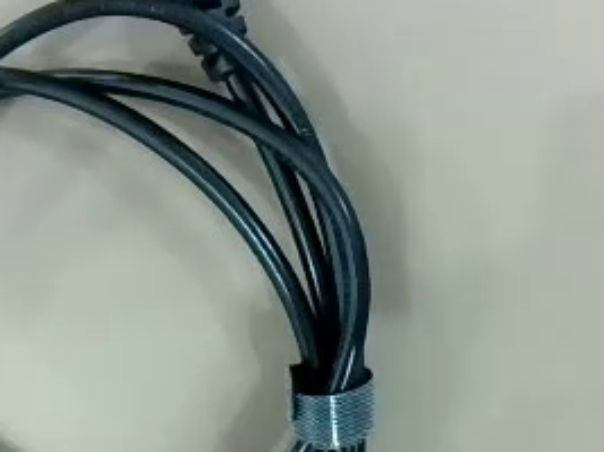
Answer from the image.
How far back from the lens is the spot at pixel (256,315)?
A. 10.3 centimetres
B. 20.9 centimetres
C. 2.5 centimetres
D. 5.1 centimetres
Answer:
B.
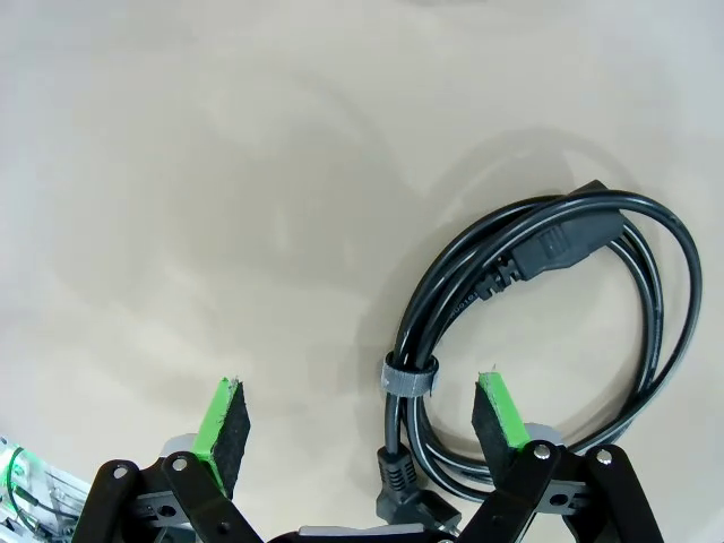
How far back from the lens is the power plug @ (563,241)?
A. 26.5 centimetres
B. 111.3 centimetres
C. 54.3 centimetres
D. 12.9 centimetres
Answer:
D.
